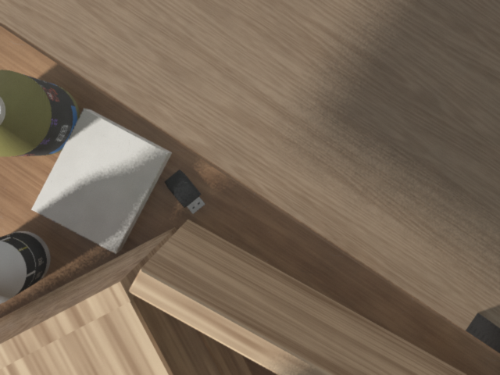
The photo places the box at (101, 180) at a depth of 82.3 cm.
The distance between the lens and the plug at (184, 191) is 85.0 cm.
Measured from the camera, point (161, 374) is 50.5 cm away.
Between point (121, 213) and point (180, 135), the one lying at greater depth is point (180, 135).
Point (1, 158) is at a depth of 85.9 cm.
Point (34, 80) sits deeper in the scene than point (117, 322), by 23.0 cm.
Point (209, 168) lies at roughly 85.9 cm from the camera.
The box at (101, 180) lies at a distance from point (180, 135) of about 84.0 cm.
